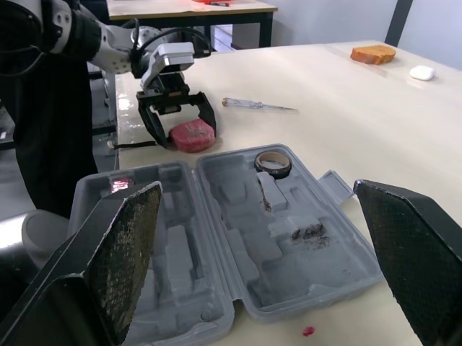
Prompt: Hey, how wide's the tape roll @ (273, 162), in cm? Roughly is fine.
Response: around 4 cm

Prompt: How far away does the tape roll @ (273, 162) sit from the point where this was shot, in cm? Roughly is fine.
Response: around 34 cm

